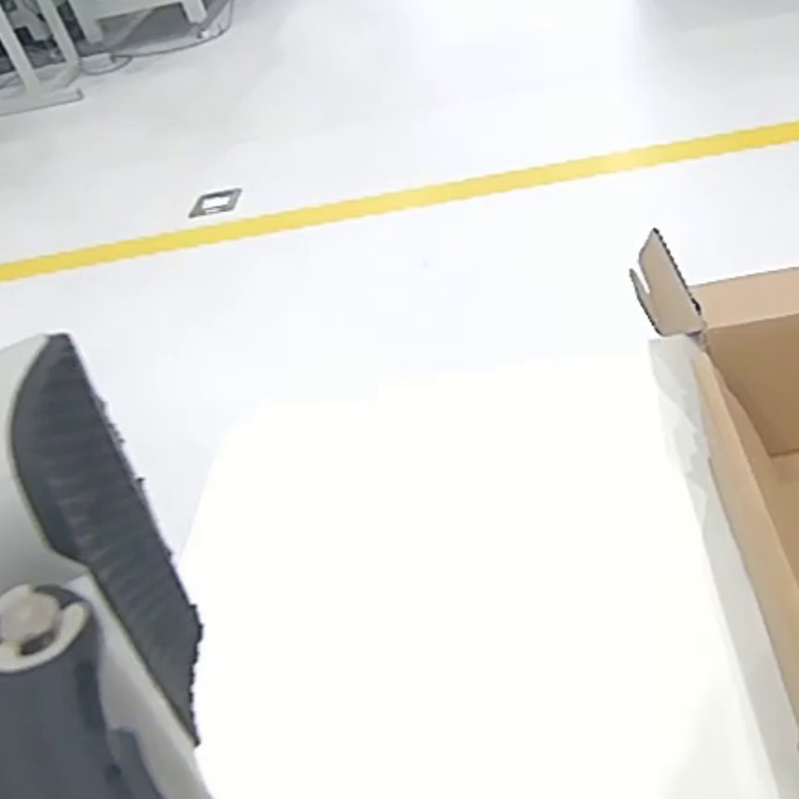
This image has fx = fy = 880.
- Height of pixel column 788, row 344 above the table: 4.6 cm
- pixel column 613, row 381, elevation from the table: 0.0 cm
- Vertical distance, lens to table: 30.8 cm
